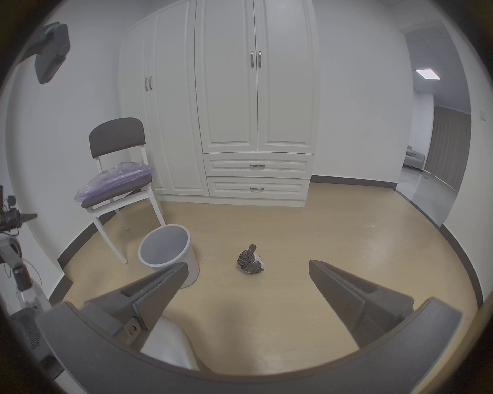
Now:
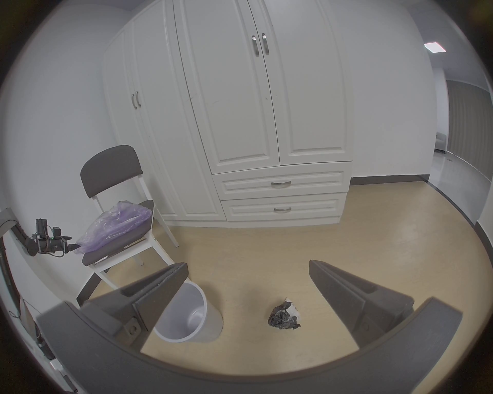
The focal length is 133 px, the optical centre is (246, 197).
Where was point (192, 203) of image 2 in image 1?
[181, 178]
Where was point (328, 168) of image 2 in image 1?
[294, 158]
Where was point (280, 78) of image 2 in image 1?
[266, 86]
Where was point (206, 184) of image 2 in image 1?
[197, 161]
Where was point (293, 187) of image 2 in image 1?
[266, 170]
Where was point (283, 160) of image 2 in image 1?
[260, 147]
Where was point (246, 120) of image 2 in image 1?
[236, 114]
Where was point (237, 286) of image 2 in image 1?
[214, 245]
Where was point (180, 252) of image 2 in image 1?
[165, 220]
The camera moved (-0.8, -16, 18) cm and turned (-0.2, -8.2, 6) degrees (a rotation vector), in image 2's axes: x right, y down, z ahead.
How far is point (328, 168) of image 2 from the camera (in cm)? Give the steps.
Same point in image 1: (294, 158)
Lens distortion: too large to triangulate
Depth: about 62.8 cm
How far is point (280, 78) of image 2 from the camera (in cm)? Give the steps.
Same point in image 1: (266, 86)
Lens distortion: too large to triangulate
Depth: about 45.7 cm
